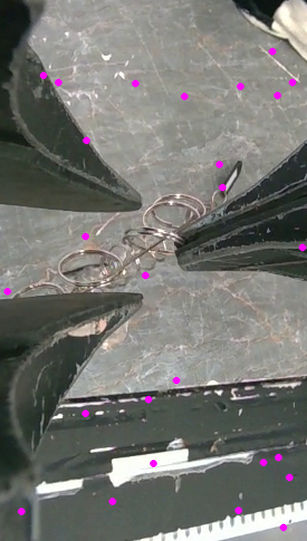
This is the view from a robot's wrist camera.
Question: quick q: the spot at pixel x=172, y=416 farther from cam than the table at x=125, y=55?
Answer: Nope

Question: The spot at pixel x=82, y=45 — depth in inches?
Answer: 20.0

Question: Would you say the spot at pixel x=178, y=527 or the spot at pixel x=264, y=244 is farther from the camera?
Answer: spot at pixel x=178, y=527

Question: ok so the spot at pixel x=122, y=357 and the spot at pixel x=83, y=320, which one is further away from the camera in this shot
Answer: spot at pixel x=122, y=357

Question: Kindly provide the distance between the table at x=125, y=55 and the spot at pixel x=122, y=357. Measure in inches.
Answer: 12.8

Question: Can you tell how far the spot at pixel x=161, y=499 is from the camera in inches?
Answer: 16.4

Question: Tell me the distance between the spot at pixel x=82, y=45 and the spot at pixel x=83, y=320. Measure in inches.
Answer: 19.0

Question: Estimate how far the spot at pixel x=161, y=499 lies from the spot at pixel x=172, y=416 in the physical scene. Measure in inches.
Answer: 2.7

